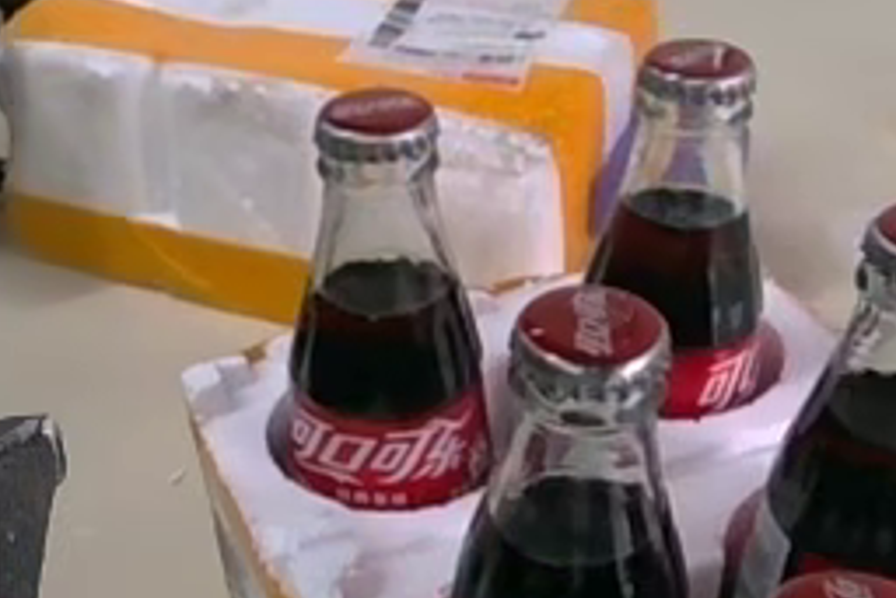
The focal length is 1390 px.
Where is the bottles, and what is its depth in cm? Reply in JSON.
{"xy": [565, 557], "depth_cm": 25.6}
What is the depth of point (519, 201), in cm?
50.6
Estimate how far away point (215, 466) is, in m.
0.355
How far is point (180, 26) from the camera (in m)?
0.563
